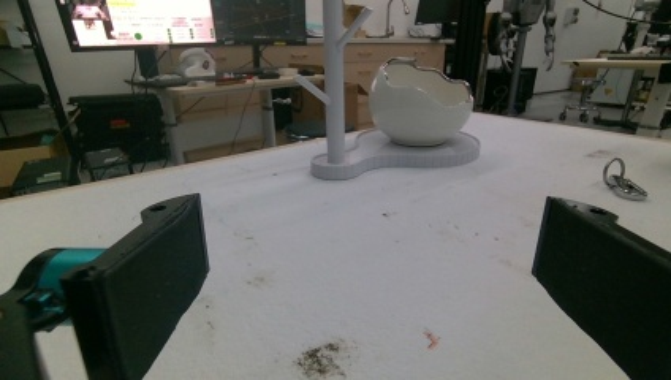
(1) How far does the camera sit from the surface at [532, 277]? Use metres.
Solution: 0.216 metres
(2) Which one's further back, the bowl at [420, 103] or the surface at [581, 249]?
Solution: the bowl at [420, 103]
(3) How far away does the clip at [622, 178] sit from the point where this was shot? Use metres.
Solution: 0.364 metres
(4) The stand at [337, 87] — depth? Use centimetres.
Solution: 36.2 centimetres
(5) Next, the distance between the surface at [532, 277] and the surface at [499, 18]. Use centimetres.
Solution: 360.4 centimetres
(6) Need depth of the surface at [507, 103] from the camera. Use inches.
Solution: 144.5 inches
